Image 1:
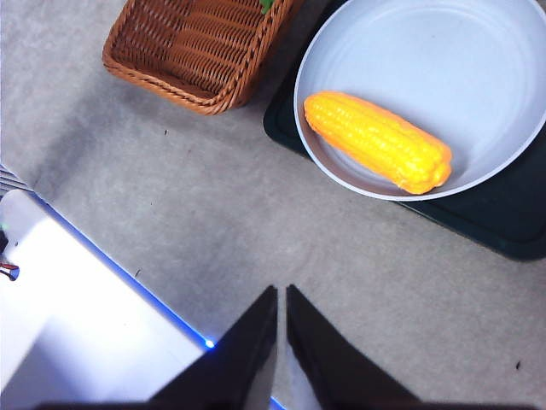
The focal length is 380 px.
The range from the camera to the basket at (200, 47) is 44.1 cm.
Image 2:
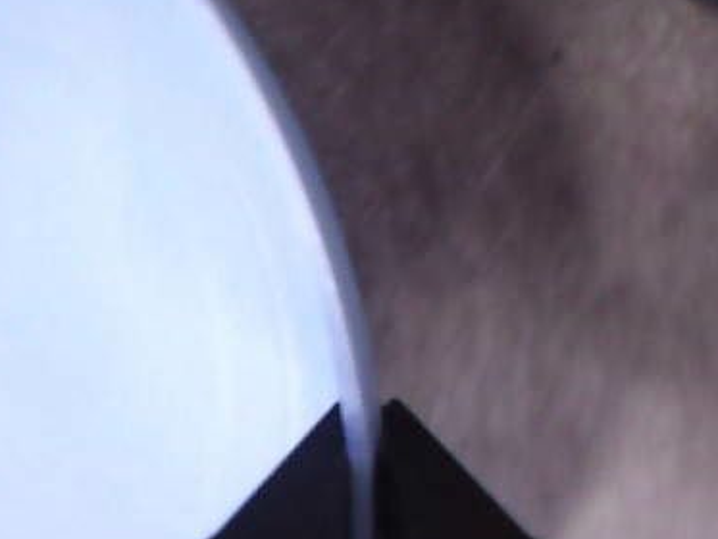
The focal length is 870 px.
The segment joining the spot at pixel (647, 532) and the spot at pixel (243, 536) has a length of 8.3 cm.
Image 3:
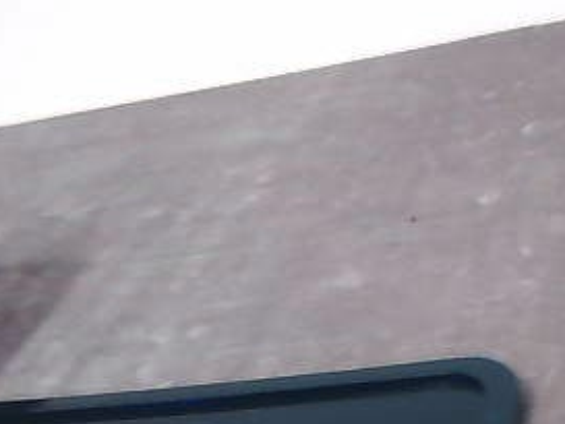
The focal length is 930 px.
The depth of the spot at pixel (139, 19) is 80.7 cm.
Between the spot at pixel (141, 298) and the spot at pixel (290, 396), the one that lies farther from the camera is the spot at pixel (141, 298).
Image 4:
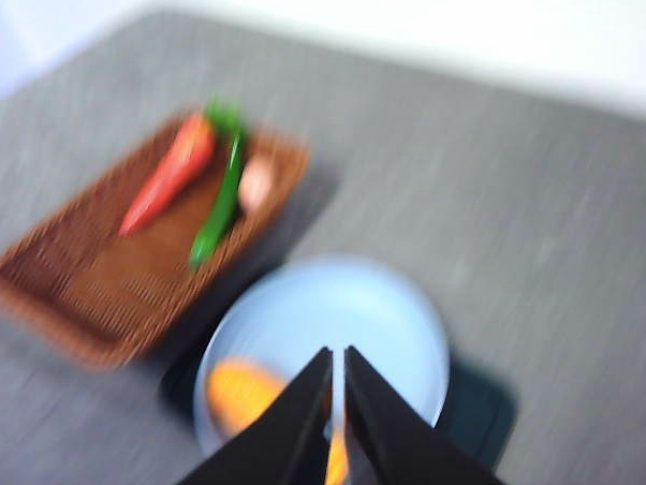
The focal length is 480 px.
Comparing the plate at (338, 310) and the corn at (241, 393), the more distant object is the plate.
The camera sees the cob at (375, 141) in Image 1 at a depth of 29.1 cm.
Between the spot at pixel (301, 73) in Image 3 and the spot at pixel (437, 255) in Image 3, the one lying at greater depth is the spot at pixel (301, 73) in Image 3.
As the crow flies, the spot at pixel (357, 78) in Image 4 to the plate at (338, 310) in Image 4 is 42.7 cm.
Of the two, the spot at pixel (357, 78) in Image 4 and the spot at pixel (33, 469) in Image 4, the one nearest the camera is the spot at pixel (33, 469) in Image 4.
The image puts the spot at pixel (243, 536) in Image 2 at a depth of 8.6 cm.
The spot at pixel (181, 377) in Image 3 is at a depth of 41.4 cm.
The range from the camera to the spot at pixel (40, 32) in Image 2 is 14.9 cm.
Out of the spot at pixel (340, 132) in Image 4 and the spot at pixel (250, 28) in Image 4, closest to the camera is the spot at pixel (340, 132) in Image 4.
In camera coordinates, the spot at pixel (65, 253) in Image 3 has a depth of 58.5 cm.
